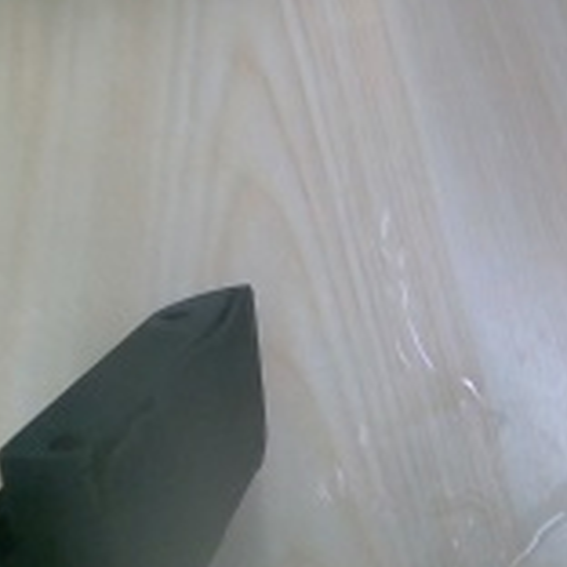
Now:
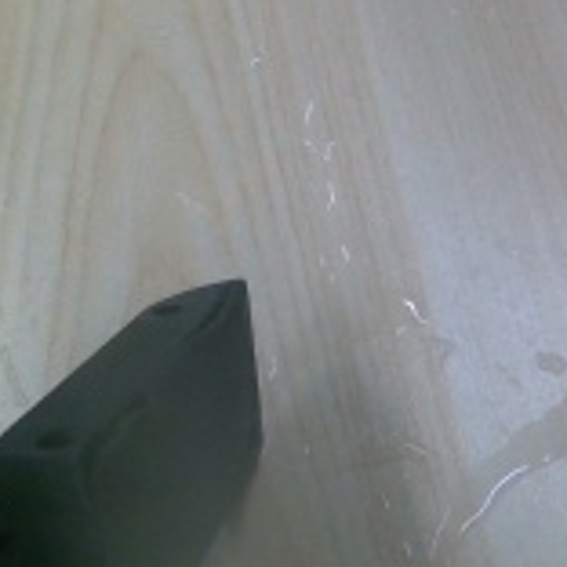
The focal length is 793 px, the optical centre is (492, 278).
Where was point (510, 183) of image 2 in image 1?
[548, 282]
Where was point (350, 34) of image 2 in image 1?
[416, 159]
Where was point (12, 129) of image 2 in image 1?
[151, 245]
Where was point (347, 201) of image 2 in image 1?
[417, 300]
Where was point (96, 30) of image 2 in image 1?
[213, 162]
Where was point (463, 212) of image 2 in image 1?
[511, 307]
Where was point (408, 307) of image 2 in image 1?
[468, 386]
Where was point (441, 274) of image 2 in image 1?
[494, 359]
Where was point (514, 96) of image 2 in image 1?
[550, 209]
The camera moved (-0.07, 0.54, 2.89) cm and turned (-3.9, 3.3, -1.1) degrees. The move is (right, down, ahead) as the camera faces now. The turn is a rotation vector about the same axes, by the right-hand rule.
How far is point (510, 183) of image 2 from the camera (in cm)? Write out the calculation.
Same point in image 1: (548, 282)
Lens distortion: small
With the camera's turn undone = (548, 282) rotated by (3.9, -3.3, 1.1) degrees = (503, 229)
Shift in y = 229 − 183 = 46 px
Pixels from centre = 229 − 278 = -49 px
Depth = (focal length × move down − pixels from centre × move ahead) / shift = (793 × 0.54 − (-49) × 2.89) / 46 = (428.22 − (-141.61)) / 46 = 569.83 / 46 = 12.4 cm
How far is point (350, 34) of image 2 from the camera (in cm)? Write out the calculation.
Same point in image 1: (416, 159)
Lens distortion: small
With the camera's turn undone = (416, 159) rotated by (3.9, -3.3, 1.1) degrees = (371, 100)
Shift in y = 100 − 34 = 66 px
Pixels from centre = 100 − 278 = -178 px
Depth = (focal length × move down − pixels from centre × move ahead) / shift = (793 × 0.54 − (-178) × 2.89) / 66 = (428.22 − (-514.42)) / 66 = 942.64 / 66 = 14.3 cm
